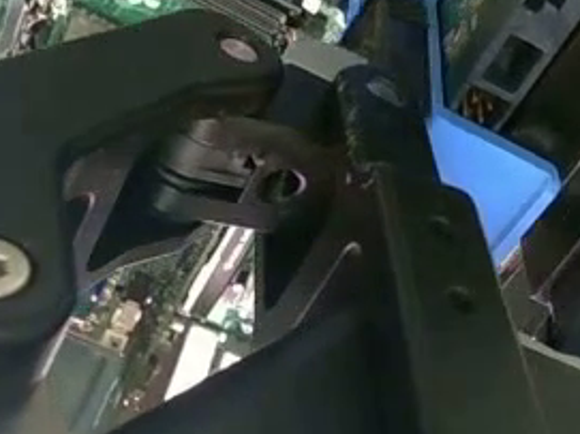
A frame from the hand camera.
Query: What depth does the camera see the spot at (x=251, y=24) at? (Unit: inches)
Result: 14.5
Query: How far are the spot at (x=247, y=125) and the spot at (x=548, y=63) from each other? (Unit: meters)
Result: 0.053
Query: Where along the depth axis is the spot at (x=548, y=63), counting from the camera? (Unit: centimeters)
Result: 13.0
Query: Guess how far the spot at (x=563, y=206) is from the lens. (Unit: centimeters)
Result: 13.0
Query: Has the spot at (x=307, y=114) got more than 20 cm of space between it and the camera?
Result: No.
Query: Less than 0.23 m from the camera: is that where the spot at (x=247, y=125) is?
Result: Yes.
